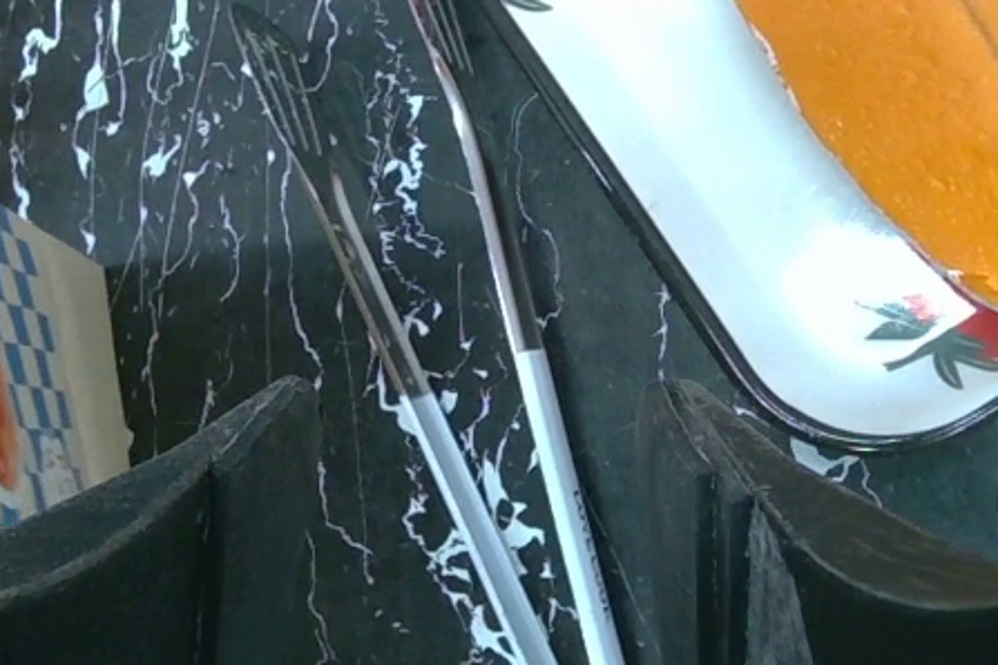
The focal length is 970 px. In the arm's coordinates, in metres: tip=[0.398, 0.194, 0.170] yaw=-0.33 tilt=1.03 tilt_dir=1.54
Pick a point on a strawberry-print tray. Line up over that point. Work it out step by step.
Strawberry-print tray: pixel (847, 338)
Where the gripper would land: (723, 383)
Gap right in the image ≈ 0.036 m
Gap up in the image ≈ 0.012 m
Image right, in the arm's axes = (cos(yaw), sin(yaw)) = (cos(-0.33), sin(-0.33)) = (0.946, -0.324)
Image up, in the arm's axes = (-sin(yaw), cos(yaw)) = (0.324, 0.946)
Move = gap right * image right + gap up * image up = 0.036 * (0.946, -0.324) + 0.012 * (0.324, 0.946) = (0.038, 0.000) m
New position = tip + move = (0.398, 0.194) + (0.038, 0.000) = (0.436, 0.194) m
Distance to move = sqrt(0.038^2 + 0.000^2) = 0.038 m
Lined up already (within 0.02 m)? 0.038 >= 0.02, so no
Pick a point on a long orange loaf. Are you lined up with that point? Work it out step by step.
Long orange loaf: pixel (945, 7)
Where the gripper would land: (723, 383)
Gap right in the image ≈ 0.067 m
Gap up in the image ≈ 0.083 m
Image right, in the arm's axes = (cos(yaw), sin(yaw)) = (cos(-0.33), sin(-0.33)) = (0.946, -0.324)
Image up, in the arm's axes = (-sin(yaw), cos(yaw)) = (0.324, 0.946)
Move = gap right * image right + gap up * image up = 0.067 * (0.946, -0.324) + 0.083 * (0.324, 0.946) = (0.090, 0.057) m
New position = tip + move = (0.398, 0.194) + (0.090, 0.057) = (0.488, 0.251) m
Distance to move = sqrt(0.090^2 + 0.057^2) = 0.107 m
Lined up (within 0.02 m)? 0.107 >= 0.02, so no
